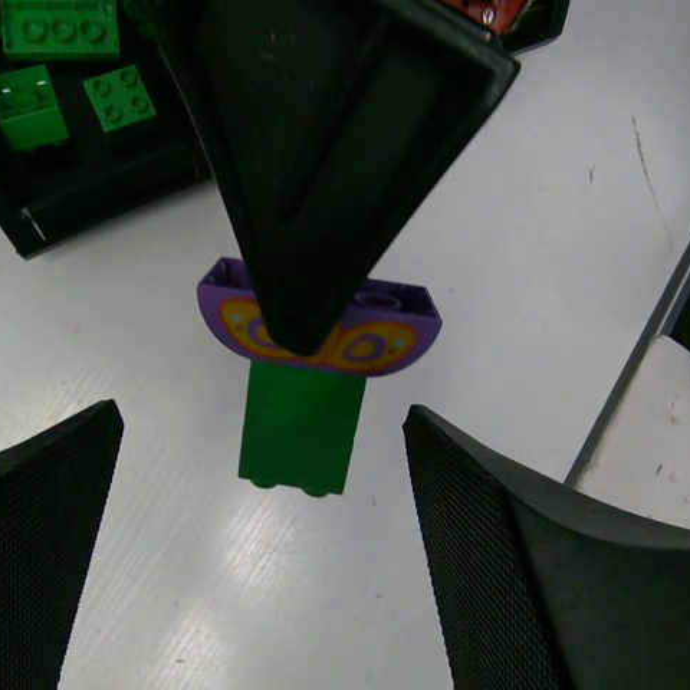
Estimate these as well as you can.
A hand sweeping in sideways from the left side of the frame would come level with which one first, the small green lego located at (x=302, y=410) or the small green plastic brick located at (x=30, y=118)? The small green plastic brick.
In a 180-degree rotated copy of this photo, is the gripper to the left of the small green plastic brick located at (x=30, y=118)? Yes.
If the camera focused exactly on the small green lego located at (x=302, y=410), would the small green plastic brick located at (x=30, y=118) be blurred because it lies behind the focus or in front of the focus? Behind the focus.
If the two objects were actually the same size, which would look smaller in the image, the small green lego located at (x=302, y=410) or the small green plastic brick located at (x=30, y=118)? The small green plastic brick.
